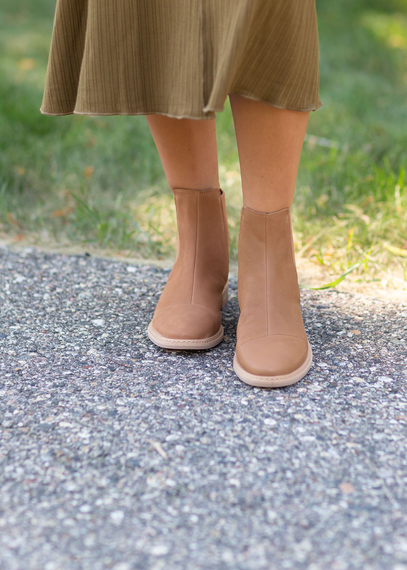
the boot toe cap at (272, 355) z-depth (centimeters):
95.5
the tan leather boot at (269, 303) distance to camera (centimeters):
99.9
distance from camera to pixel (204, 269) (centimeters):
108.1
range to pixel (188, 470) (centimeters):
83.4
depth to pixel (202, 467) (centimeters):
83.8
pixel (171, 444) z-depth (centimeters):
86.9
